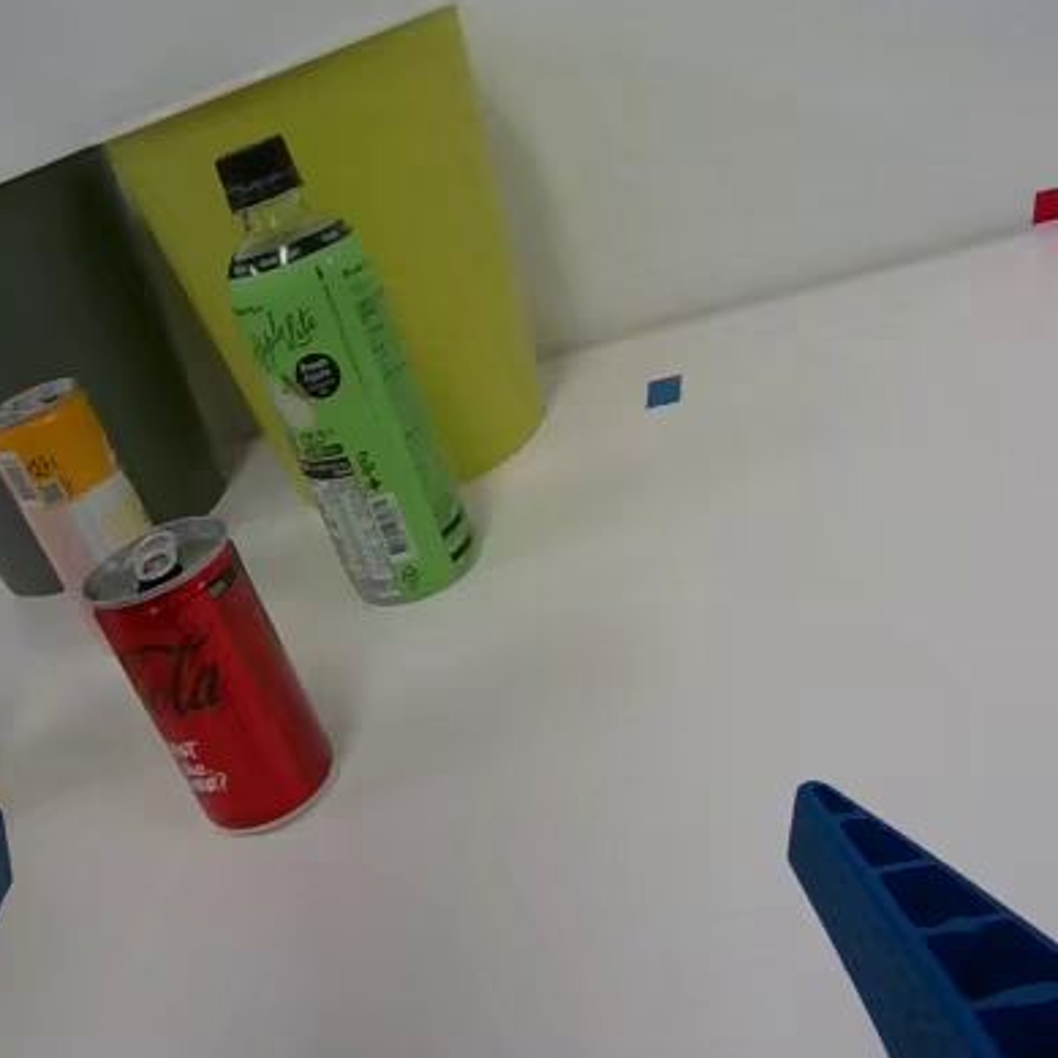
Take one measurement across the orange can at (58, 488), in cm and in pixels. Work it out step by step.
Physical size ≈ 5.1 cm
Endpoints: (22, 510), (116, 455)
Size in pixels = √((116 − 22)² + (510 − 455)²) = 109 px
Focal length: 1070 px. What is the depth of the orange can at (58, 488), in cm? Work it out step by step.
Depth = focal length × physical size ÷ size in pixels = 1070 × 5.1 ÷ 109 = 50.1 cm
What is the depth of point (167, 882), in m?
0.38
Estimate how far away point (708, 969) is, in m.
0.27
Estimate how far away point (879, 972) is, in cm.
11.6
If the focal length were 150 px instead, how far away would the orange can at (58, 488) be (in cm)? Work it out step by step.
Depth = focal length × physical size ÷ size in pixels = 150 × 5.1 ÷ 109 = 7.0 cm
